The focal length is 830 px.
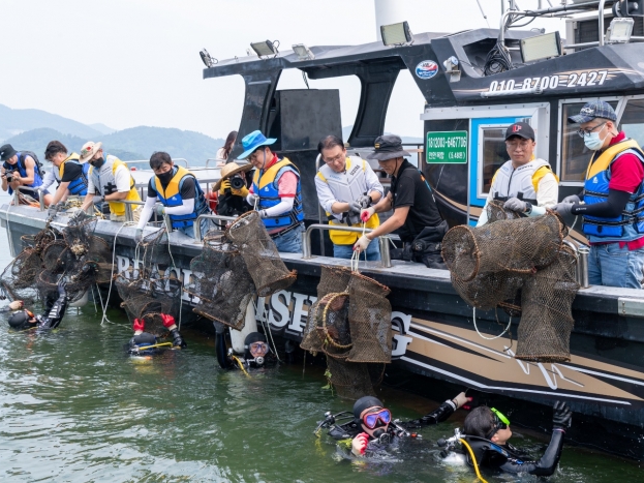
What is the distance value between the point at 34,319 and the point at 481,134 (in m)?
6.47

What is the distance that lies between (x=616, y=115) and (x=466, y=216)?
5.24 ft

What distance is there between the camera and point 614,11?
681 cm

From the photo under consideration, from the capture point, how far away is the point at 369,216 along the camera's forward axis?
7.12 m

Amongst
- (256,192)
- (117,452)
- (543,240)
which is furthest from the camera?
(256,192)

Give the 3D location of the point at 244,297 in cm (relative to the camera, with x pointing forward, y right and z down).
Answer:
(787, -73, 53)

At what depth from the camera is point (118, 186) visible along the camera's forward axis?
34.9ft

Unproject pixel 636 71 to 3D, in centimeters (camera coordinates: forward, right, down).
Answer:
(609, 232, -125)

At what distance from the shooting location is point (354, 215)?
7.57 meters

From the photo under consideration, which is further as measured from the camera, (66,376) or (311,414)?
(66,376)

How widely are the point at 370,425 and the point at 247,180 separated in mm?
4270

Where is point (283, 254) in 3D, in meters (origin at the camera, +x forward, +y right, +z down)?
(8.07, -0.37, 0.13)

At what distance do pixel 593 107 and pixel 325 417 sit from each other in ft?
10.7

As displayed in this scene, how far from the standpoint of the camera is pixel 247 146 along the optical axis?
7968mm

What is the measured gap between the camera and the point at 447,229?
7092mm

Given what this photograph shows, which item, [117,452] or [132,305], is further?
[132,305]

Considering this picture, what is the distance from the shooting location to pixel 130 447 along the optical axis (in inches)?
254

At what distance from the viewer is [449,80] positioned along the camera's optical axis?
24.2 ft

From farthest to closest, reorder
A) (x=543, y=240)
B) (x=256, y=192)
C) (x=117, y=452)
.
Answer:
(x=256, y=192)
(x=117, y=452)
(x=543, y=240)

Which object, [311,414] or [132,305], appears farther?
[132,305]

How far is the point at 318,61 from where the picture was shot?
357 inches

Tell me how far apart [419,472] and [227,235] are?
2.92 metres

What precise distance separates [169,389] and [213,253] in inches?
53.4
